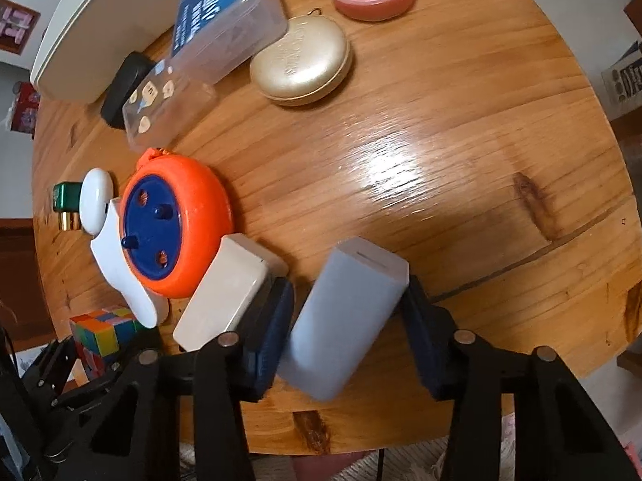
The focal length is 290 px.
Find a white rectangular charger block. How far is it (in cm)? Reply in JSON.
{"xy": [359, 287], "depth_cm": 8.3}
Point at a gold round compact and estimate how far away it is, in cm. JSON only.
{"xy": [308, 62], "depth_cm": 10.7}
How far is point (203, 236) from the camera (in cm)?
10.0
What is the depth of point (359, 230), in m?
0.119
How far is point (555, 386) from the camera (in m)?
0.049
